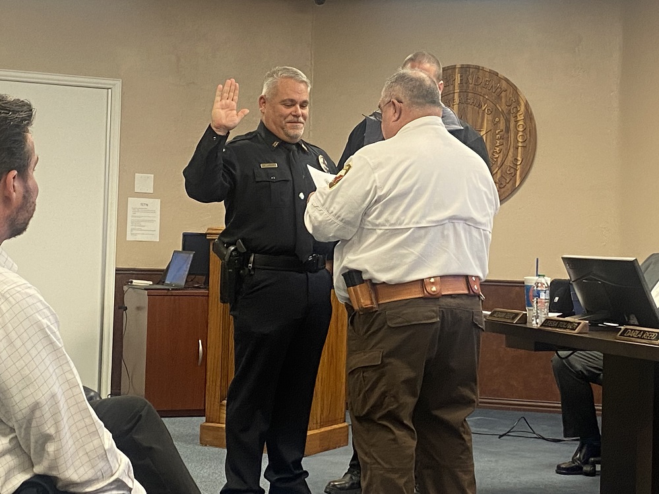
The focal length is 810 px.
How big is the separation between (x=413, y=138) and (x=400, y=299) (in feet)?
1.56

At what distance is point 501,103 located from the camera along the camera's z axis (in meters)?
5.19

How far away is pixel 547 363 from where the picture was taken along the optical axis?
507 centimetres

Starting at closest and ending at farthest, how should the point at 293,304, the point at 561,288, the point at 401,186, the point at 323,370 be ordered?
the point at 401,186
the point at 293,304
the point at 561,288
the point at 323,370

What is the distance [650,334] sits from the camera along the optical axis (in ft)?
7.76

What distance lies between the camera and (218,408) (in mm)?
4098

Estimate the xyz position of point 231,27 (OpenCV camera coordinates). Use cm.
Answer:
(-66, -149, 546)

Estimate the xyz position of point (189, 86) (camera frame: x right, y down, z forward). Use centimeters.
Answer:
(-93, -107, 538)

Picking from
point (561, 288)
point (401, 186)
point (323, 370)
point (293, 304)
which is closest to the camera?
point (401, 186)

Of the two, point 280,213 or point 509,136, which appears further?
point 509,136

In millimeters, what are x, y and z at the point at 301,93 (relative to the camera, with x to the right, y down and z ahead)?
(-102, -567, 2979)

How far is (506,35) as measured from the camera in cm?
522

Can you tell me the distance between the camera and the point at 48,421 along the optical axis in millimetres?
1292

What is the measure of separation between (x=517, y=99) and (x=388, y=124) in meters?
2.94

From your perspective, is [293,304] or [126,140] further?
[126,140]

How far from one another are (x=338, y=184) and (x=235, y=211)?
2.31 feet

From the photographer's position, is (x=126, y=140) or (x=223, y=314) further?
(x=126, y=140)

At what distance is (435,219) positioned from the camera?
7.50ft

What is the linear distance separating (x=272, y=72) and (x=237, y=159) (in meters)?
0.38

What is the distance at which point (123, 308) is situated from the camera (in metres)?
5.15

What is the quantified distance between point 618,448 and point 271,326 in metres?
1.28

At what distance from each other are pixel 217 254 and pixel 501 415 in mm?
2706

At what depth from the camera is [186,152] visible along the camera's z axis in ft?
17.6
